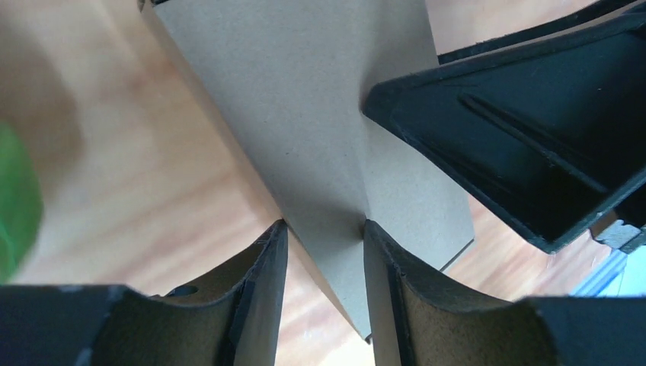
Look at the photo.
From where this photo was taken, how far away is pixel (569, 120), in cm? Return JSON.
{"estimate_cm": 9.4}
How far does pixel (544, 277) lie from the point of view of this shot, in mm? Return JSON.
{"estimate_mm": 410}
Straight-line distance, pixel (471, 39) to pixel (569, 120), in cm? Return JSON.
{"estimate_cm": 14.9}
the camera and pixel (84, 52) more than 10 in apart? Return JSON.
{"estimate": false}
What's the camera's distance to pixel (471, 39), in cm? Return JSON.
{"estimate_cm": 21.7}
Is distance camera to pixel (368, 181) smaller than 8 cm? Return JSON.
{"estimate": false}
